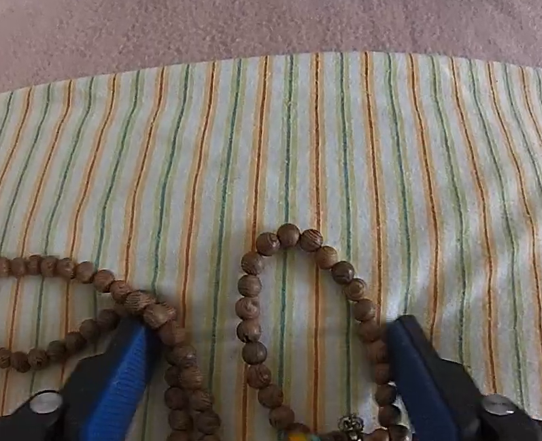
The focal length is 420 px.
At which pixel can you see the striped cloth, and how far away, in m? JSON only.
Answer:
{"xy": [470, 206], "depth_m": 0.127}

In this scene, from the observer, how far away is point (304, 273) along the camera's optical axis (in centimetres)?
11.8

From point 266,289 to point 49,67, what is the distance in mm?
131

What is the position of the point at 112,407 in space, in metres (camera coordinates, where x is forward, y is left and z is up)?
(0.077, 0.033, -0.039)

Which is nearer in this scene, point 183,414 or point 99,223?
point 183,414

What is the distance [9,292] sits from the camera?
0.368 ft

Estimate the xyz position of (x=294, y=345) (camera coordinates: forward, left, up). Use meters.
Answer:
(0.109, -0.006, -0.033)

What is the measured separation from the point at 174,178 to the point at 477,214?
0.098 m

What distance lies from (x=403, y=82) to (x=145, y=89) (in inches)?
3.77

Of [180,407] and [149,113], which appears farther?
[149,113]

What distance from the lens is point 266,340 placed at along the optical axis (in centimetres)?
11.0

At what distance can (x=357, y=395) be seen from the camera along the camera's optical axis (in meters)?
0.104

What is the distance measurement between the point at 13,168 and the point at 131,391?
0.308 feet

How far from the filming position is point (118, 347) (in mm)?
91

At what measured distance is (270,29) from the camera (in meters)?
0.163

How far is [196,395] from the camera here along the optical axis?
0.334 feet

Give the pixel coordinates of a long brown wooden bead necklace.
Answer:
[192,416]

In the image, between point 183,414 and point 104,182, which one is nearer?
point 183,414

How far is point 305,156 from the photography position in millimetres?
133
